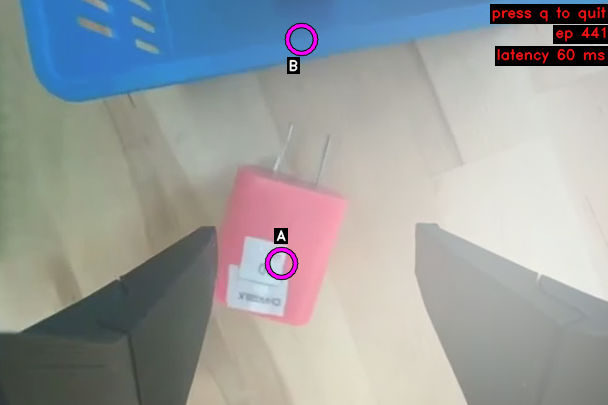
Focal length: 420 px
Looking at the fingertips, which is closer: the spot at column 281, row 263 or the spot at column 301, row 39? spot at column 281, row 263
